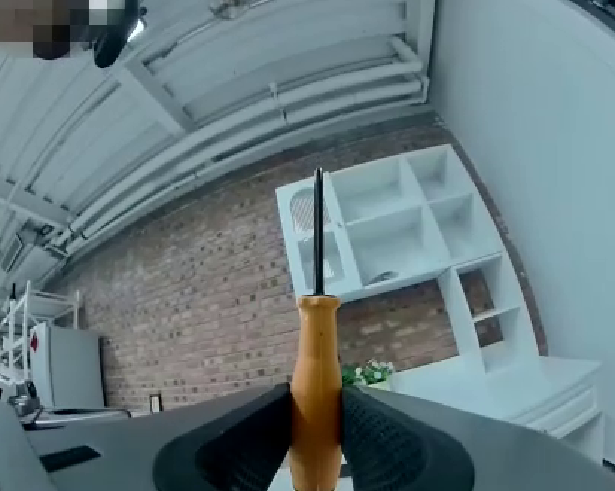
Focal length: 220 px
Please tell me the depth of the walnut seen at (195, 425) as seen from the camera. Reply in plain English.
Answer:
I can't see the walnut here.
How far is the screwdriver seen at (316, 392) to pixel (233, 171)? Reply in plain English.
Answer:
Best guess: 1.97 m.
